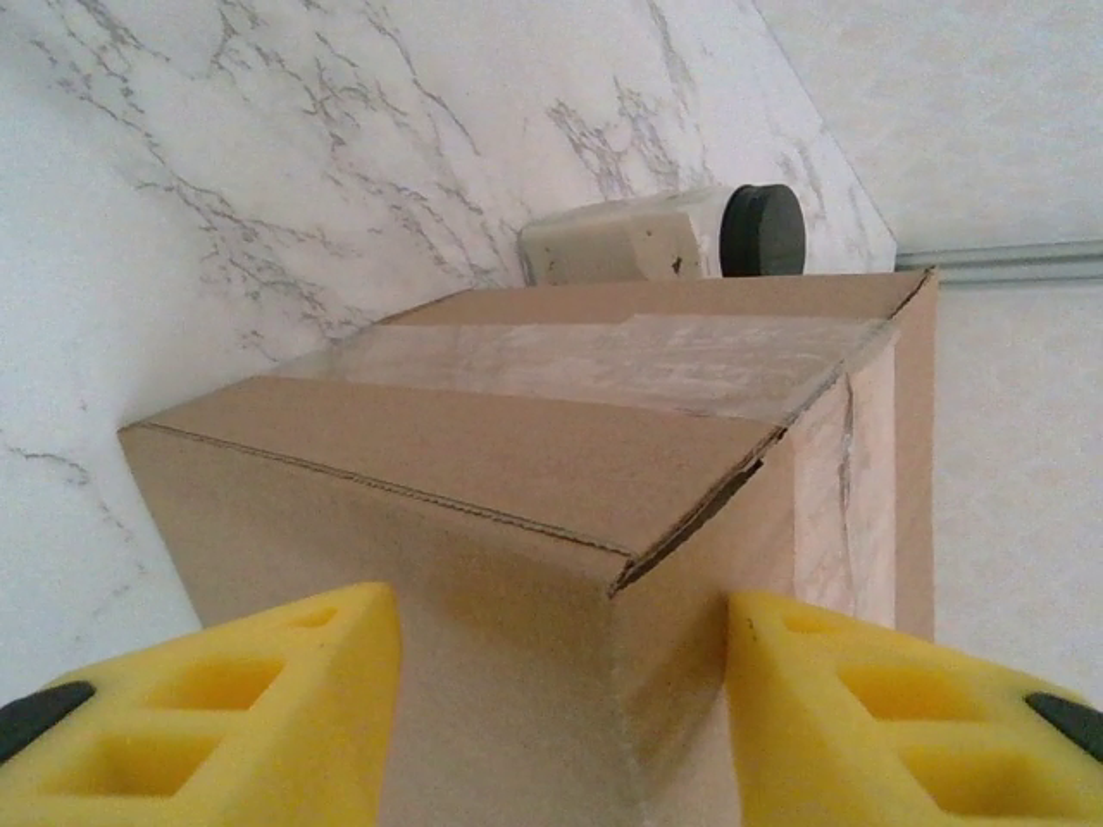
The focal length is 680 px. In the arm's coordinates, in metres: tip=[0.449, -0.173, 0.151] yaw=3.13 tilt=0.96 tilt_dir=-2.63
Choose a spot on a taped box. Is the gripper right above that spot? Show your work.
Taped box: pixel (564, 466)
Where the gripper would land: (555, 620)
Error right in the image ≈ 0.003 m
Error up in the image ≈ 0.022 m
Image right, in the arm's axes = (cos(yaw), sin(yaw)) = (cos(3.13), sin(3.13)) = (-1.000, 0.012)
Image up, in the arm's axes = (-sin(yaw), cos(yaw)) = (-0.012, -1.000)
Move = error right × image right + error up × image up = 0.003 × (-1.000, 0.012) + 0.022 × (-0.012, -1.000) = (-0.003, -0.022) m
Target = tip + move = (0.449, -0.173) + (-0.003, -0.022) = (0.446, -0.195) m
Distance to move = √((-0.003)² + (-0.022)²) = 0.022 m
Lined up (within 0.02 m)? 0.022 ≥ 0.02, so no
